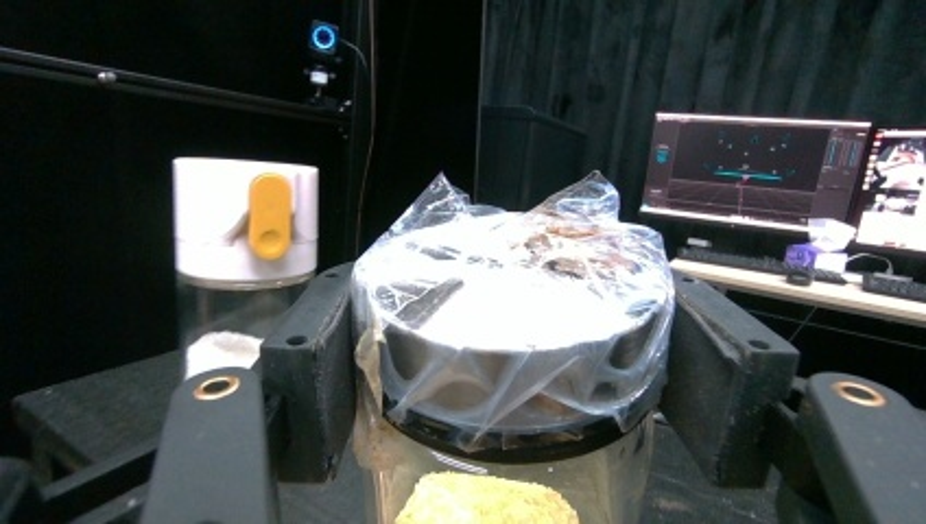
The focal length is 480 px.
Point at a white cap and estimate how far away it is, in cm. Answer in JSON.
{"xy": [245, 201], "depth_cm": 18.3}
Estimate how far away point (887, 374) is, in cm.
146.0
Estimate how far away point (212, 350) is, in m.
0.205
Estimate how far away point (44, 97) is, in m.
0.844
